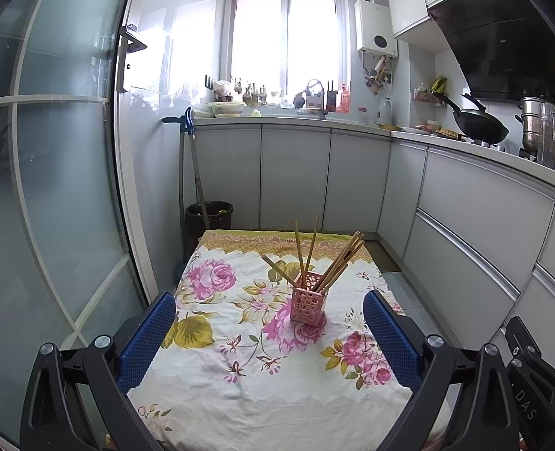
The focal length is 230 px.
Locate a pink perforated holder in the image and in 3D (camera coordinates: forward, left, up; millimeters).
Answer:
[307, 303], at (475, -65, -167)

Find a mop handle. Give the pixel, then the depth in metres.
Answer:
[197,178], 0.920 metres

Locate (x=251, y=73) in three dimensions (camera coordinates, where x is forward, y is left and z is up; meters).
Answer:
(1.678, 0.218, 1.316)

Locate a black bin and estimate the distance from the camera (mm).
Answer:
(221,223), 1151 mm

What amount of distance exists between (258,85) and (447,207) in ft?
5.394

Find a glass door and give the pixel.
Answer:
(46, 209)

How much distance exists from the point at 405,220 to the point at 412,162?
12.59 inches

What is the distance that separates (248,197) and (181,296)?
0.922 metres

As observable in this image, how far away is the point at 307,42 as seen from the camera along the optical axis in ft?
5.112

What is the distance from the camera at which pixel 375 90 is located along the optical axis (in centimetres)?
159.0

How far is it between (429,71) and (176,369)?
2242mm

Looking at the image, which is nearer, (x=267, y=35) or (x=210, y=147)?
(x=210, y=147)

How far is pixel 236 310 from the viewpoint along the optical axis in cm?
52.7

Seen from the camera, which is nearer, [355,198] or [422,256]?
[422,256]

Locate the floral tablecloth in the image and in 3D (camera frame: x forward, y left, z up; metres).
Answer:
(233, 377), at (0.353, 0.080, -0.280)

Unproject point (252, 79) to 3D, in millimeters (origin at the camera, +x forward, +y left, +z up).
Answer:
(1699, 208, 1255)

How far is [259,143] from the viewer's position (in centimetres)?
127.0

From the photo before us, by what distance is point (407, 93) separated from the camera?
1355 millimetres

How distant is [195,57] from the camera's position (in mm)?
1057

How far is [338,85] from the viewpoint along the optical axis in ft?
5.514

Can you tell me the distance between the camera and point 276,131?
124.4cm

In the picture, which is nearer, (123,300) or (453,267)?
(123,300)
